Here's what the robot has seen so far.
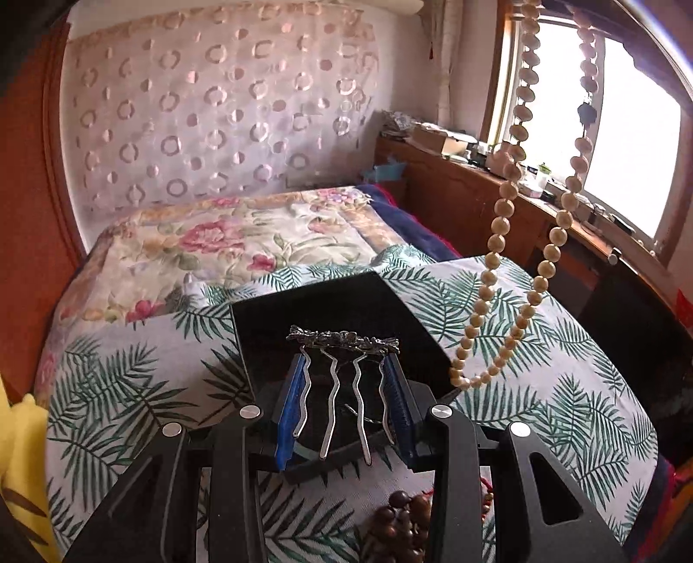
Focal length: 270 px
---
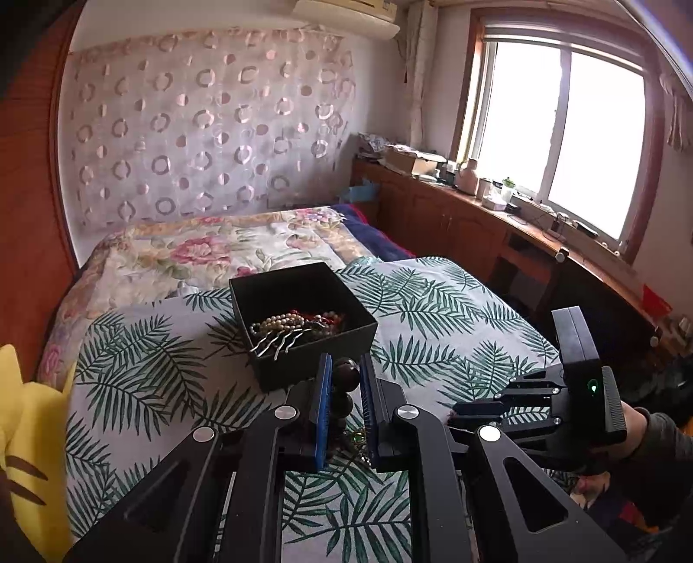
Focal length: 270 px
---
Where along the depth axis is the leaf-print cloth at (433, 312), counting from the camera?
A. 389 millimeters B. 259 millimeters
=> A
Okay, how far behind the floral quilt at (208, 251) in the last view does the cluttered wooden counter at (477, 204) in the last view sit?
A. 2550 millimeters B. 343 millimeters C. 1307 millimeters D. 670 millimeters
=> B
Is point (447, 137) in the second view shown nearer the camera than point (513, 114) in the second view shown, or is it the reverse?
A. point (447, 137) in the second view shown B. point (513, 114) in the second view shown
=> B
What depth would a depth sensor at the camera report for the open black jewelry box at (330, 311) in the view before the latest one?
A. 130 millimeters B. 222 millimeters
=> B
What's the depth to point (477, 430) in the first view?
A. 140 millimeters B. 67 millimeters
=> B
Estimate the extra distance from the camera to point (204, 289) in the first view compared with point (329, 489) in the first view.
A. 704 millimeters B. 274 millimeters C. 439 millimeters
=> C
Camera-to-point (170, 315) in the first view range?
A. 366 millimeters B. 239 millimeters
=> B
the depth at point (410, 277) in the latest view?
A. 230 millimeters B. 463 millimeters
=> B
